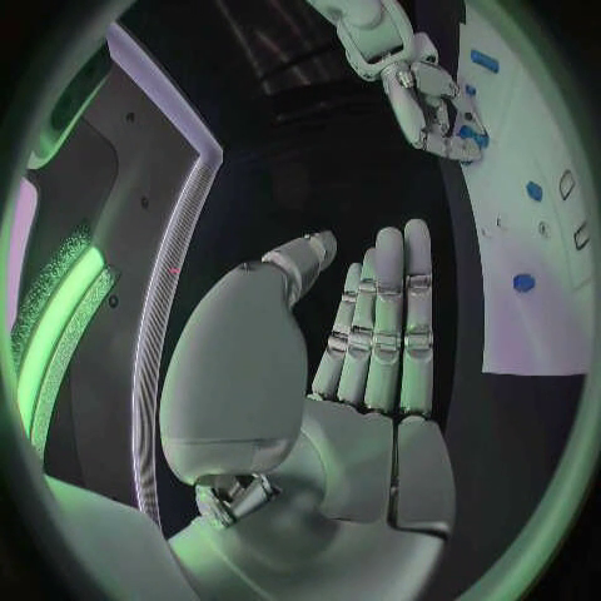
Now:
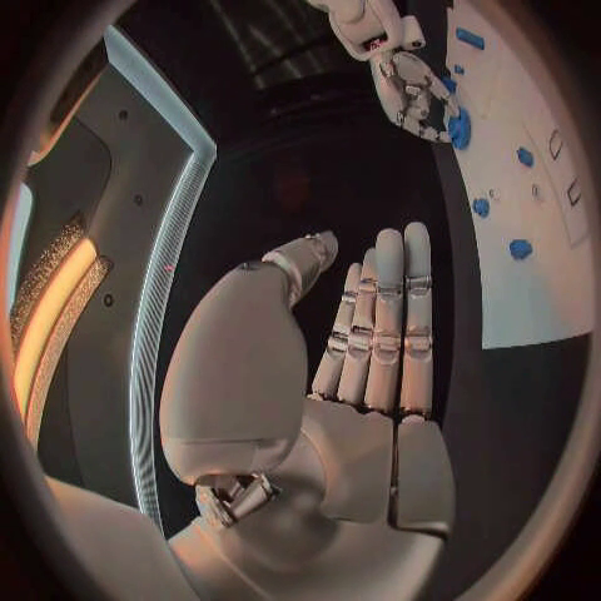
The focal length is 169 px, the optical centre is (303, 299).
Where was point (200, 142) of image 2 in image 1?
[207, 145]
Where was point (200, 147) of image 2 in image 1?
[207, 150]
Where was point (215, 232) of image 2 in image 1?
[221, 237]
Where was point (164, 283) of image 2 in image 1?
[169, 286]
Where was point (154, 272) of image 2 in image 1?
[159, 274]
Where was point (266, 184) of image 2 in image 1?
[272, 191]
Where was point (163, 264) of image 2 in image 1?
[168, 267]
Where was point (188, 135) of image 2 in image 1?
[195, 139]
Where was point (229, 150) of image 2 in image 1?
[236, 155]
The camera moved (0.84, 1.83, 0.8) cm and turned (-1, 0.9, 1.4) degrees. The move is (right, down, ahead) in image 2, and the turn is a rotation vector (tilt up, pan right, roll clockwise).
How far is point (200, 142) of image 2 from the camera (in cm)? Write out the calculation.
Same point in image 1: (207, 145)
Lens distortion: too large to triangulate
Depth by eye: about 108.3 cm
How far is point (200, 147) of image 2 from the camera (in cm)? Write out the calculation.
Same point in image 1: (207, 150)
Lens distortion: too large to triangulate
Depth by eye: about 110.9 cm
